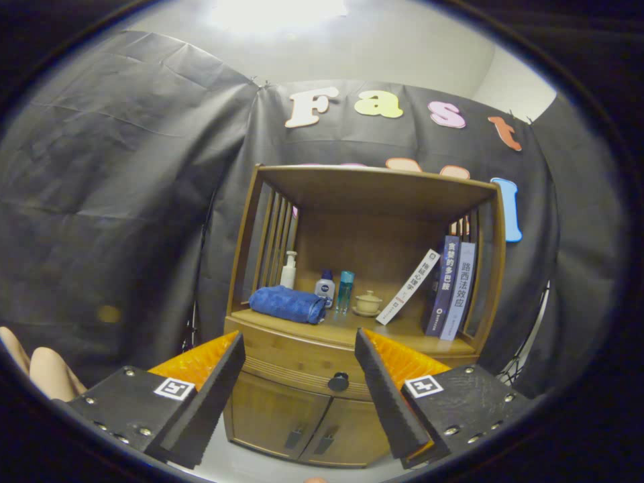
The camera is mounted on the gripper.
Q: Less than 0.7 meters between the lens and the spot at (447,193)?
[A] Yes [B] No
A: [A] Yes
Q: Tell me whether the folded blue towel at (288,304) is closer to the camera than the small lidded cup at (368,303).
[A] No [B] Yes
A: [B] Yes
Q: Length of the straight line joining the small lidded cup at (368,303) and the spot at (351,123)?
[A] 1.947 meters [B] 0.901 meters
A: [B] 0.901 meters
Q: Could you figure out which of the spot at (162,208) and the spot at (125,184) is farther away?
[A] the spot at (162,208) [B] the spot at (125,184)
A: [A] the spot at (162,208)
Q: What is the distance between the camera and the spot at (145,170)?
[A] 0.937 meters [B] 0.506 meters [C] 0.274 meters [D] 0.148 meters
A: [B] 0.506 meters
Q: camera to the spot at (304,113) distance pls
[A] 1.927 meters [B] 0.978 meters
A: [B] 0.978 meters
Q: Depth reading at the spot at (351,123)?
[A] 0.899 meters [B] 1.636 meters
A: [A] 0.899 meters
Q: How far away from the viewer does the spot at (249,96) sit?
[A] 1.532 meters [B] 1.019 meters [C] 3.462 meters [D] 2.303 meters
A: [B] 1.019 meters
